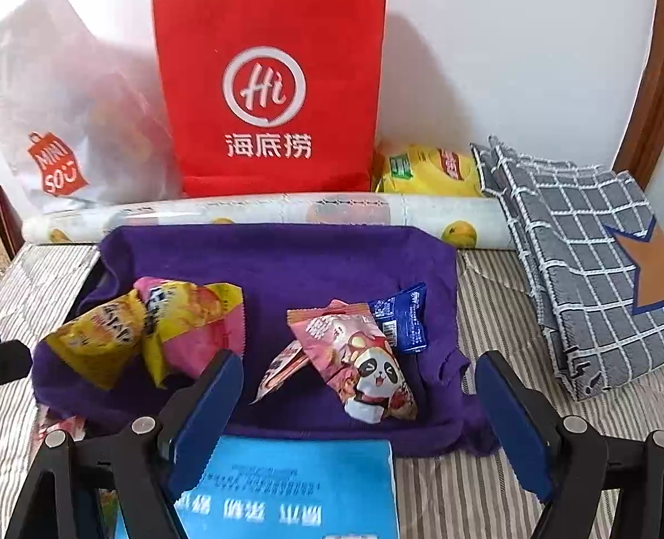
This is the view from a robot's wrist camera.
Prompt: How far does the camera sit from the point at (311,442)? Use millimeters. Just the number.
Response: 168

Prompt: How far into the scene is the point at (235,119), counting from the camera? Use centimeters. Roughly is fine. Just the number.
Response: 32

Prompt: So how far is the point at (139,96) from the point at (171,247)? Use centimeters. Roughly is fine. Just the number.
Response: 21

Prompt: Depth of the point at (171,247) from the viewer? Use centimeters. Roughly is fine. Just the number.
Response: 34

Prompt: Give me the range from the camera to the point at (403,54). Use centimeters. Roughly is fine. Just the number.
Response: 37

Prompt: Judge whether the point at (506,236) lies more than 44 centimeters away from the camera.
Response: No.

